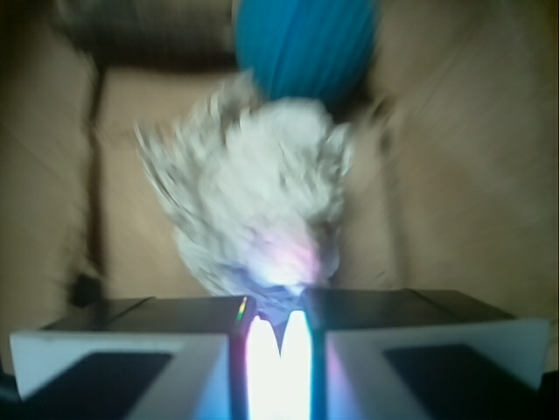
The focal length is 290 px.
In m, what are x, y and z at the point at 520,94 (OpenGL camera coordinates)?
(0.087, 0.041, -0.089)

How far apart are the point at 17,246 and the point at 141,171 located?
0.196 ft

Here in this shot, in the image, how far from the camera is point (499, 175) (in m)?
0.090

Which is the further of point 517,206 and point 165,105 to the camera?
point 165,105

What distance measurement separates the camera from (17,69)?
11.5cm

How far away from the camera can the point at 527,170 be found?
0.088 m

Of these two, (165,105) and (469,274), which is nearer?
(469,274)

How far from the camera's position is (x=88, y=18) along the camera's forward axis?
95 millimetres

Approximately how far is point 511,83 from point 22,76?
0.194 metres

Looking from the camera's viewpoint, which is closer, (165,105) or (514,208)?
(514,208)

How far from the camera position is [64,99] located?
0.363 ft

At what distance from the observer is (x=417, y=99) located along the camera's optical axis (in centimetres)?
9.6

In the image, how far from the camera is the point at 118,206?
104 mm

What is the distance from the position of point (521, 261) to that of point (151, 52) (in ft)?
0.458

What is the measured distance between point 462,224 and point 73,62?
0.159 m

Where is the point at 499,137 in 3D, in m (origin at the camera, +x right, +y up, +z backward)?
(0.078, 0.026, -0.091)

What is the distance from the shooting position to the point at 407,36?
9.6 cm

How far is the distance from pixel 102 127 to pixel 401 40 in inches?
4.50

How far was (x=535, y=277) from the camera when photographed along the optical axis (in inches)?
3.25

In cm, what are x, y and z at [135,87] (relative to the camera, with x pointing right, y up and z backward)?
(-5.1, 4.9, -11.0)

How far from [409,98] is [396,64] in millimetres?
13
